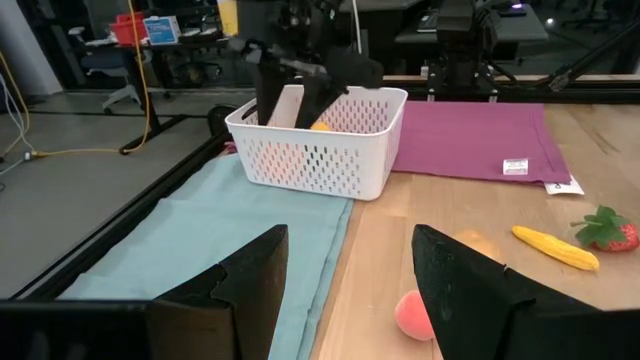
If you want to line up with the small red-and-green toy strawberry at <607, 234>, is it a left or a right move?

right

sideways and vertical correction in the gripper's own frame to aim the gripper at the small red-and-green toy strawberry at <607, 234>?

8.7 inches to the right and 2.9 inches down

